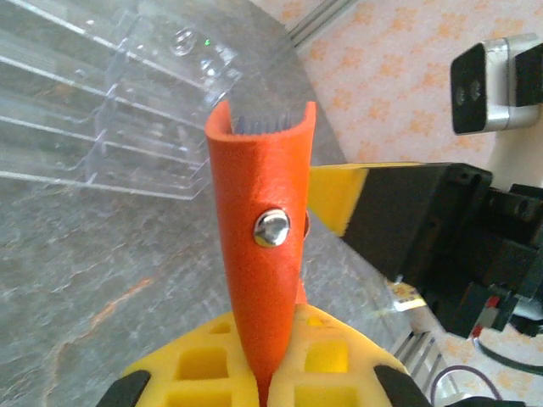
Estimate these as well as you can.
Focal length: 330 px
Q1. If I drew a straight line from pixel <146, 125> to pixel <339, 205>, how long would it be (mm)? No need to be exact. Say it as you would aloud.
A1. one hundred eighty-four millimetres

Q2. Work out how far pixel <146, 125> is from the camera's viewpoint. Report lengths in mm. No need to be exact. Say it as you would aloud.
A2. two hundred sixty-nine millimetres

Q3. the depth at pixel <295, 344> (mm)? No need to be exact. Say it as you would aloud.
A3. seventy-one millimetres

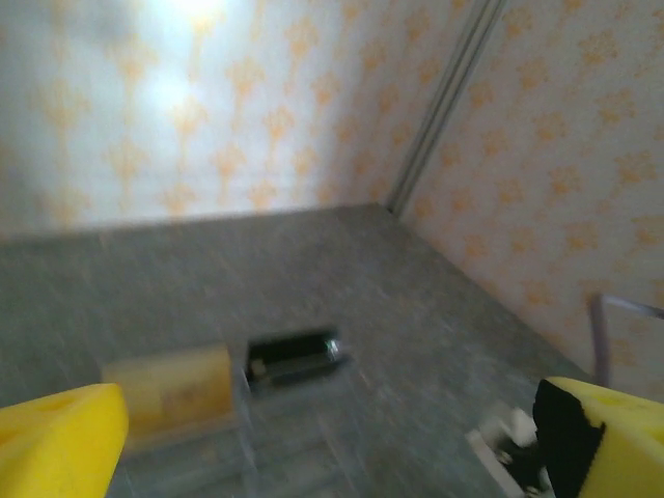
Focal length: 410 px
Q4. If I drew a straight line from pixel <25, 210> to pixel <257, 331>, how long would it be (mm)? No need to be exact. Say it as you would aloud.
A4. three hundred twelve millimetres

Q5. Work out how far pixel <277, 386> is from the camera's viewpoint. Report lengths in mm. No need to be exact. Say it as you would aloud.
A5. three hundred forty-one millimetres

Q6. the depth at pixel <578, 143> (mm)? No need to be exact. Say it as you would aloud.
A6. six hundred forty-one millimetres

